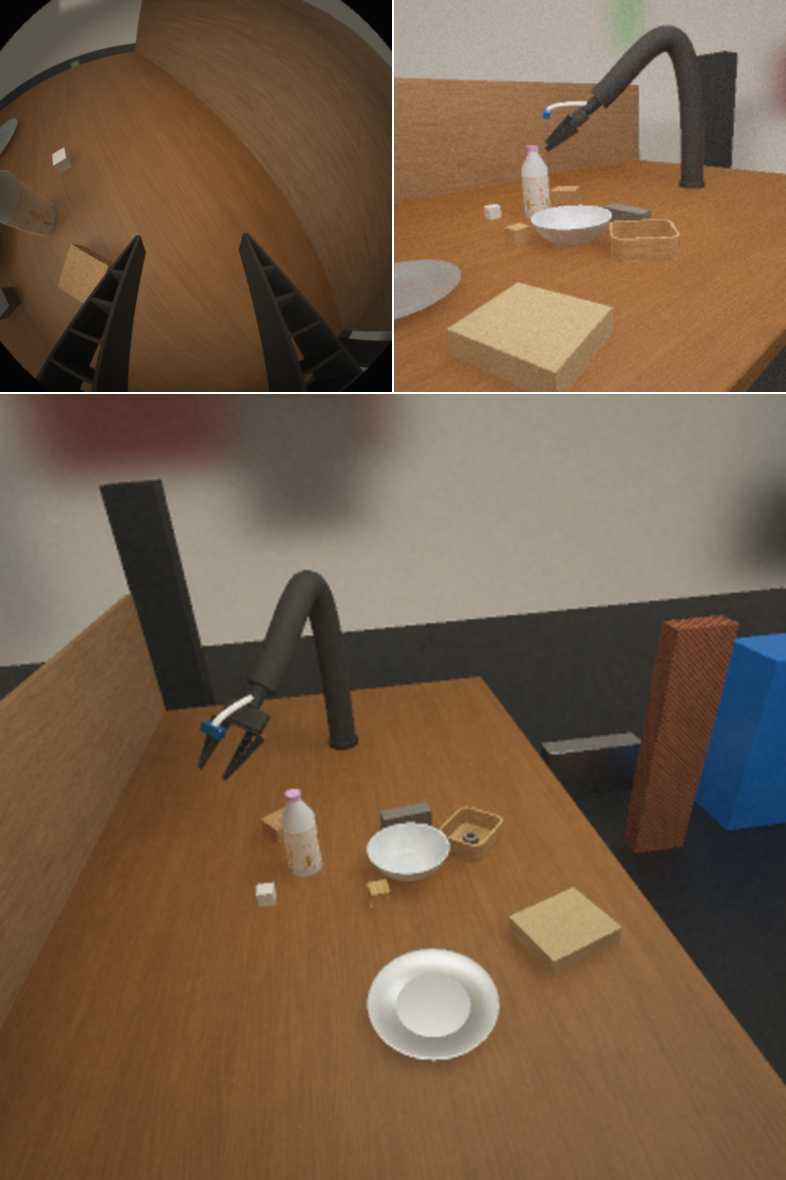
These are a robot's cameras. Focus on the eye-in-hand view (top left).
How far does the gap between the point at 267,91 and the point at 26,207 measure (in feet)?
1.581

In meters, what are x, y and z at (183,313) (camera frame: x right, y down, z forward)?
(-0.022, 0.201, 0.205)

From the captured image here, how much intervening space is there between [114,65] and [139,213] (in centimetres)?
68.3

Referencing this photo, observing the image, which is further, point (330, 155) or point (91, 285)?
point (330, 155)

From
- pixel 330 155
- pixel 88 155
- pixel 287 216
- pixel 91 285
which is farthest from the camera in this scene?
pixel 287 216

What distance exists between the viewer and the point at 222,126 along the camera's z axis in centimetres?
39.5

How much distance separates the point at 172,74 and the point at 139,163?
438 mm

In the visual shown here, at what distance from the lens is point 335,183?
22.6 centimetres

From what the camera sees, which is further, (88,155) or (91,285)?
(88,155)

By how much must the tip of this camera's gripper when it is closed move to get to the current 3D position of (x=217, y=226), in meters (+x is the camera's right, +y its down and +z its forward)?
(0.043, 0.026, 0.186)

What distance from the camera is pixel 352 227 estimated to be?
0.211m

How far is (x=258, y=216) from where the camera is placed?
315mm

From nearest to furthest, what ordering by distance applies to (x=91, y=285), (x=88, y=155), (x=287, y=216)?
1. (x=91, y=285)
2. (x=88, y=155)
3. (x=287, y=216)

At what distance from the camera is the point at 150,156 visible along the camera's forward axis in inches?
11.73

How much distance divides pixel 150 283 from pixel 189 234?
0.109 meters

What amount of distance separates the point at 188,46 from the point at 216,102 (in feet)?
0.751

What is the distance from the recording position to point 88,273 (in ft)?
0.503

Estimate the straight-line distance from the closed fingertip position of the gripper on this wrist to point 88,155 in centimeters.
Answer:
30.6

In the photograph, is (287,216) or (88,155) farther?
(287,216)

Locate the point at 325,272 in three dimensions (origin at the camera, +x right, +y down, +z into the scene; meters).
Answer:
(0.413, 0.245, 0.314)

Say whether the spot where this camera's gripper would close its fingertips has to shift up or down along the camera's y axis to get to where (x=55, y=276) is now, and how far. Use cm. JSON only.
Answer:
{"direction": "down", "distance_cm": 11.4}

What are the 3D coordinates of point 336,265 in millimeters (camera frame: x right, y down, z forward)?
(411, 204, 272)

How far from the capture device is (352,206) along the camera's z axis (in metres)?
0.201

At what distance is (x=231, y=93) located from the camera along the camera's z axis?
12.92 inches

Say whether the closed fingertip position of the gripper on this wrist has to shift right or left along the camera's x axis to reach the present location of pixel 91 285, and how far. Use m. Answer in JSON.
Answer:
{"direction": "left", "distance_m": 0.141}

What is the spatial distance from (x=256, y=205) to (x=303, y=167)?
0.144 m

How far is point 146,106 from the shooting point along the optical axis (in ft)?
1.157
